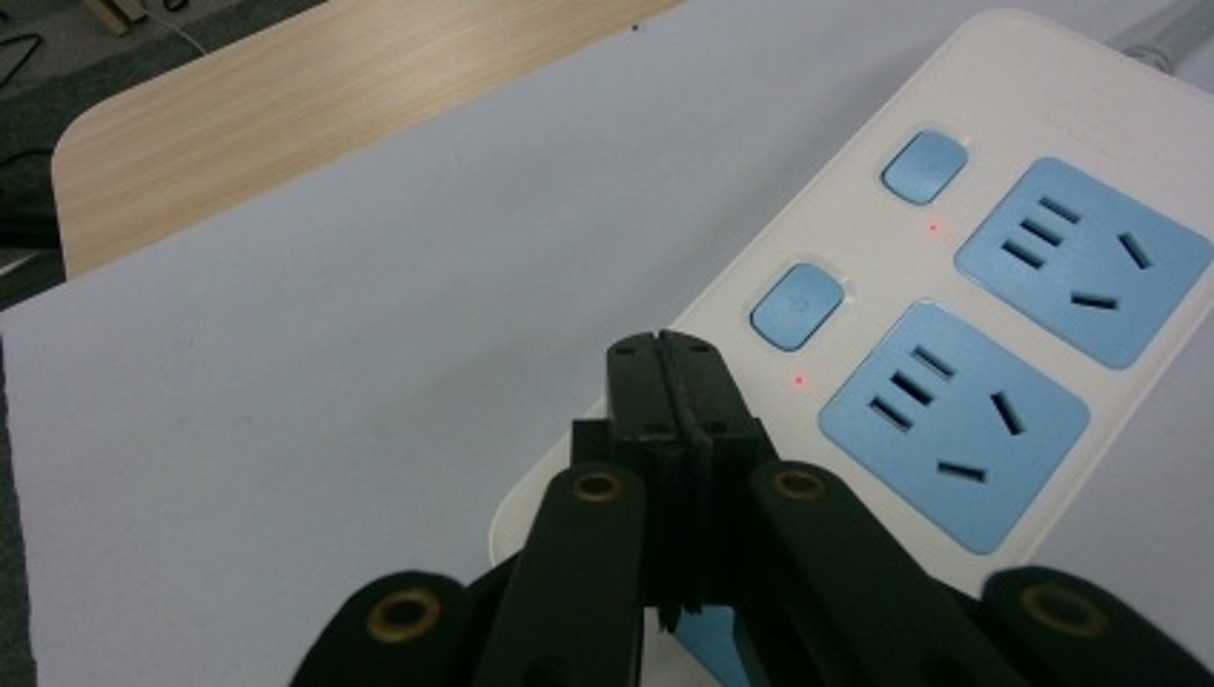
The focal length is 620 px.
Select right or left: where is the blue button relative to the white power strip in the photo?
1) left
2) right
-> 1
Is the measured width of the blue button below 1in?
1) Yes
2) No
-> 1
